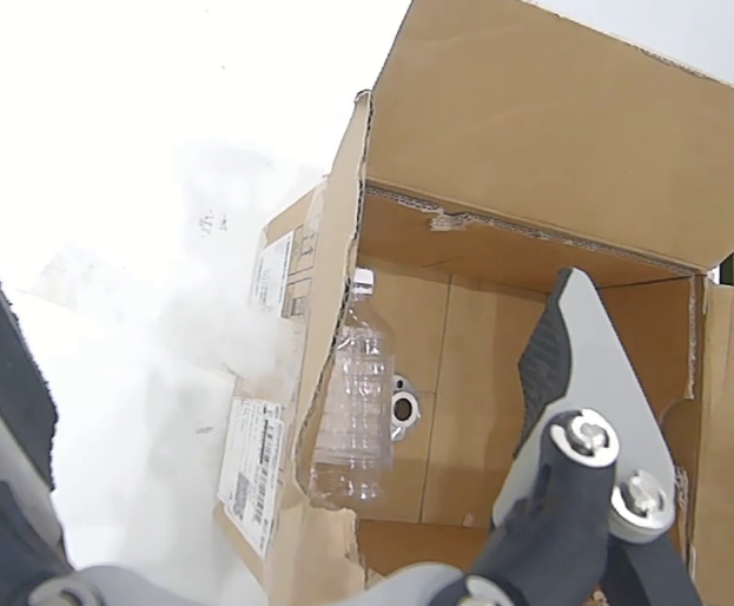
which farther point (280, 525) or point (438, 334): Point (438, 334).
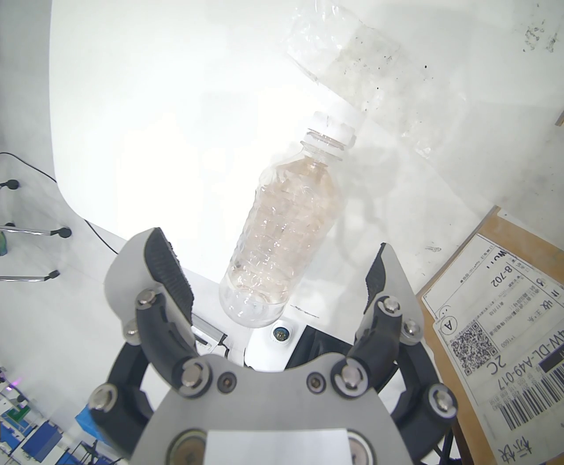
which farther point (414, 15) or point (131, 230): Point (131, 230).
